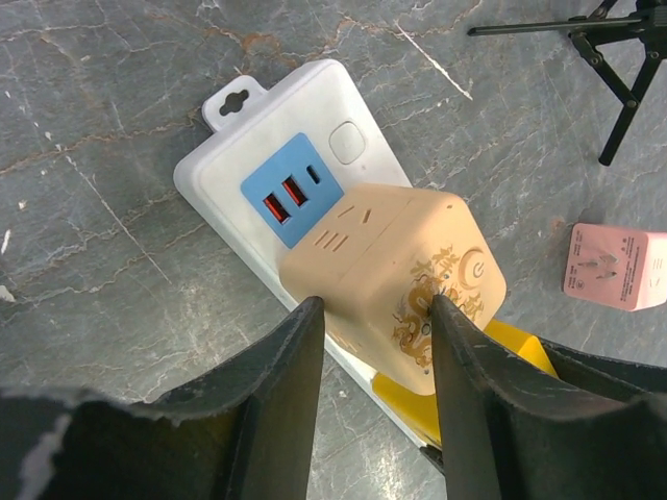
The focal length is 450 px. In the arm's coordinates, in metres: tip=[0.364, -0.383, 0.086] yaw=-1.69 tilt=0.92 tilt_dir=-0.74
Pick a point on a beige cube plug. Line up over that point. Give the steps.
Beige cube plug: at (394, 249)
Where the gripper would land: (375, 307)
Error right in the picture: about 0.001 m
Error up in the picture: about 0.020 m
Picture right, in the arm's axes = (cos(yaw), sin(yaw)) = (cos(-1.69), sin(-1.69)) = (-0.119, -0.993)
Picture up, in the arm's axes = (-sin(yaw), cos(yaw)) = (0.993, -0.119)
Move = error right * picture right + error up * picture up = 0.001 * (-0.119, -0.993) + 0.020 * (0.993, -0.119) = (0.020, -0.003) m
Goal = tip + move = (0.364, -0.383) + (0.020, -0.003) = (0.384, -0.386) m
Length of the move = sqrt(0.020^2 + (-0.003)^2) = 0.02022 m
Lined up already (within 0.02 m)? 0.02022 >= 0.02, so no
